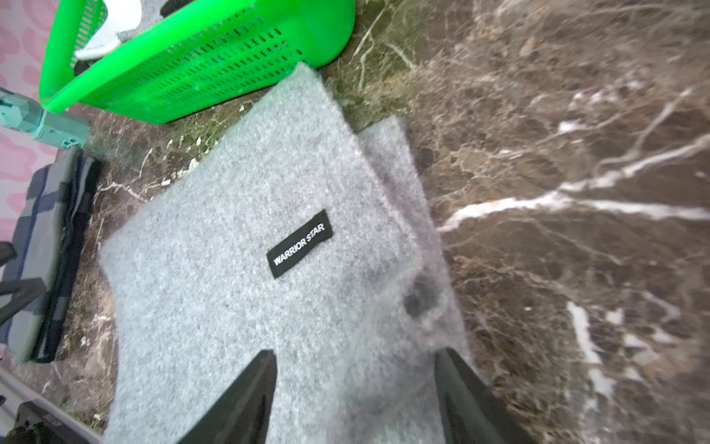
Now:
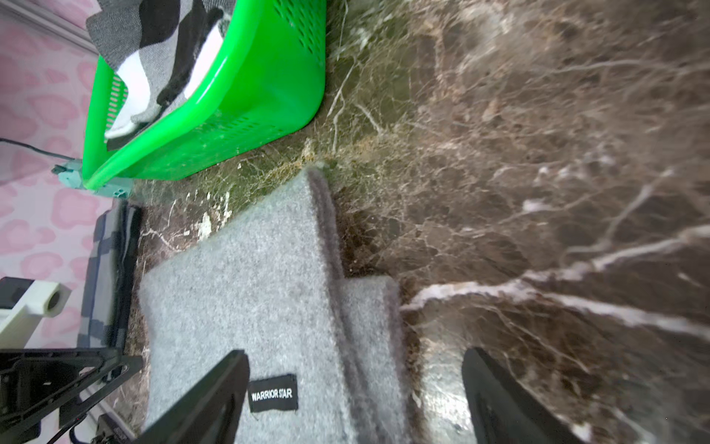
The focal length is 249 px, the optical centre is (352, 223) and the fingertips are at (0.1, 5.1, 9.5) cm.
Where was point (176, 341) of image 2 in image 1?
[160, 278]
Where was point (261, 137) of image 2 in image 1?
[280, 68]
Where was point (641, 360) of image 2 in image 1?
[666, 247]
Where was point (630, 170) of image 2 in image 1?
[655, 91]
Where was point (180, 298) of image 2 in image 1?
[163, 231]
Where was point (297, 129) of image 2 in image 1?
[319, 67]
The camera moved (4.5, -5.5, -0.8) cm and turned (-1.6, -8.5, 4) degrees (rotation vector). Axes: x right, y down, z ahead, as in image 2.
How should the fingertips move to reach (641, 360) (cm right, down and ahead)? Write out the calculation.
Match in image 1: (666, 247)
Lens distortion: small
Without the rotation = (666, 247) rotated by (1.6, 8.5, -4) degrees = (785, 216)
Disparity in x = 785 - 641 = 144 px
Pixels from centre = 785 - 352 = 433 px
Depth = (focal length * move right - pixels from centre * move ahead) / disparity = (249 * 4.5 - 433 * (-0.8)) / 144 = (1120.5 - (-346.4)) / 144 = 1466.9 / 144 = 10.2 cm
Right of the camera: about 11.9 cm
Down from the camera: about 5.3 cm
Offset = (right, down, depth) - fingertips = (11.9, 5.3, 10.2) - (0.1, 5.1, 9.5) = (11.8, 0.2, 0.7) cm
Between the fingers? no
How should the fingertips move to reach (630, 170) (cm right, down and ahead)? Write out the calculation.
Match in image 1: (655, 91)
Lens distortion: small
Without the rotation = (655, 91) rotated by (1.6, 8.5, -4) degrees = (762, 22)
Disparity in y = 22 - 170 = -148 px
Pixels from centre = 22 - 223 = -201 px
Depth = (focal length * move down - pixels from centre * move ahead) / disparity = (249 * (-5.5) - (-201) * (-0.8)) / (-148) = (-1369.5 - 160.8) / (-148) = -1530.3 / (-148) = 10.3 cm
Right of the camera = (x - centre x) * depth / focal length = (630 - 352) * 10.3 / 249 = 11.5 cm
Down from the camera = (y - centre y) * depth / focal length = (170 - 223) * 10.3 / 249 = -2.2 cm
Offset = (right, down, depth) - fingertips = (11.5, -2.2, 10.3) - (0.1, 5.1, 9.5) = (11.4, -7.3, 0.8) cm
Between the fingers? no
